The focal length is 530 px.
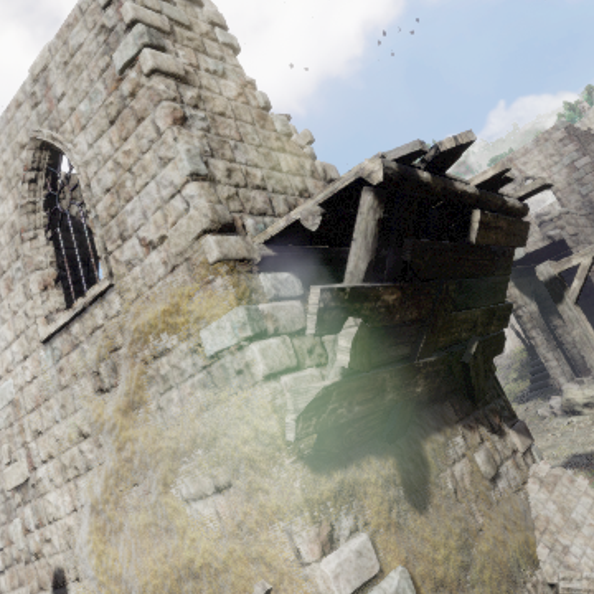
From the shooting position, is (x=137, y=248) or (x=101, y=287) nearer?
(x=137, y=248)

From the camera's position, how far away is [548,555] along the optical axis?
8180 mm

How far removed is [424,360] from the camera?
22.8ft

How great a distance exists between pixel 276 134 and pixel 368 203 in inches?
131

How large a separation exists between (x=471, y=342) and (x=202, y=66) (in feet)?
18.8

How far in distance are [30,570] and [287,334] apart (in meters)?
6.00

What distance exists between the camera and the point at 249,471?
18.8 ft

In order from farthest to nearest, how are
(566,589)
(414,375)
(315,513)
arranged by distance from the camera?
1. (566,589)
2. (414,375)
3. (315,513)

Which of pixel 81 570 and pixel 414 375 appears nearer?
pixel 414 375

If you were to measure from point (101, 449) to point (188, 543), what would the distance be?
193 centimetres

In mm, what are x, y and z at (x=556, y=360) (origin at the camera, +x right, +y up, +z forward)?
(10490, -2376, 22261)

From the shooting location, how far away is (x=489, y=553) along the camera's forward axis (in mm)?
7282

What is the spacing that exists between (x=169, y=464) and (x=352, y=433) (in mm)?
2211

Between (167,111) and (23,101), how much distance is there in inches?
163

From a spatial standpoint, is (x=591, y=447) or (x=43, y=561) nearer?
(x=43, y=561)

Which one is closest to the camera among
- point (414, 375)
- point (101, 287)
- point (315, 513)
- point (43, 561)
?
point (315, 513)

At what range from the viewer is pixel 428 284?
22.1 ft

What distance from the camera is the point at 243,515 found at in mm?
5830

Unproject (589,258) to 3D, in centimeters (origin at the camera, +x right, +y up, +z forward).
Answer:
(544, 79, 995)

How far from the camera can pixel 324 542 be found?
536 cm

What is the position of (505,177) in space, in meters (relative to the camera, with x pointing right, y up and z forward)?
(3.01, 1.77, 7.52)

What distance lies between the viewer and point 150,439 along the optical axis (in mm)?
6765

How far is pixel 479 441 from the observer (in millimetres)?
8450
